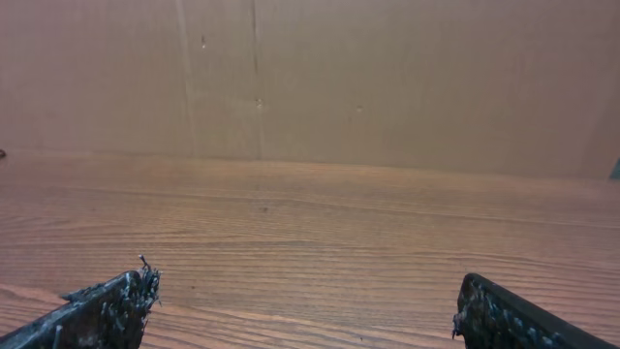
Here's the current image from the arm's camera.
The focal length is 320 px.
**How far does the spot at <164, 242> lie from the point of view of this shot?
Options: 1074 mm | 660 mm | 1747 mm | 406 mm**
406 mm

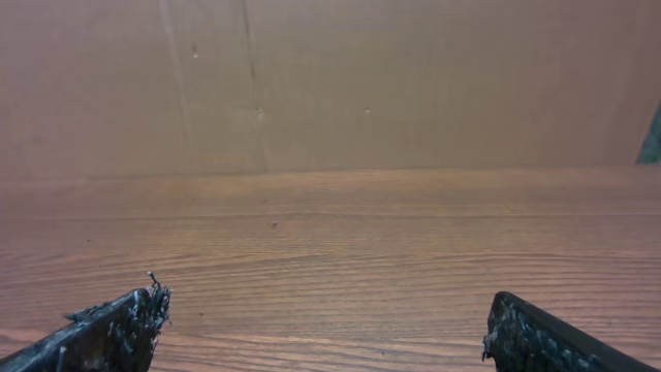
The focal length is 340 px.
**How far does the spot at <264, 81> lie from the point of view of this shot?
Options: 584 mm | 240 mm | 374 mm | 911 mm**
584 mm

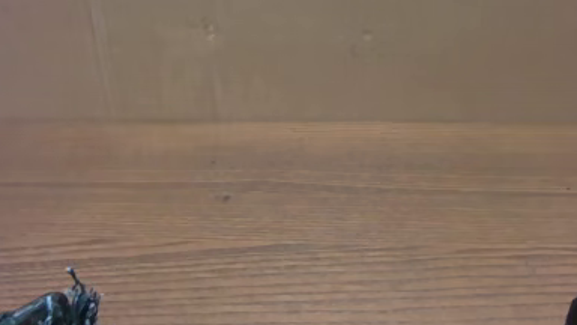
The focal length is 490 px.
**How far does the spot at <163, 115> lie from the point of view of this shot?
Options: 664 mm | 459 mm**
664 mm

